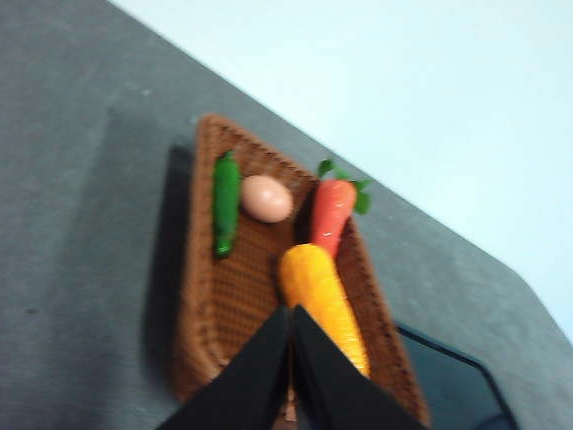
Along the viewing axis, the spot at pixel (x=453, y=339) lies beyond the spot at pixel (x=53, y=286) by 335 mm.
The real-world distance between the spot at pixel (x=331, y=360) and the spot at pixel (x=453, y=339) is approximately 581 mm.
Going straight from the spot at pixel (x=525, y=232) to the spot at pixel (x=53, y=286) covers 1055 mm.
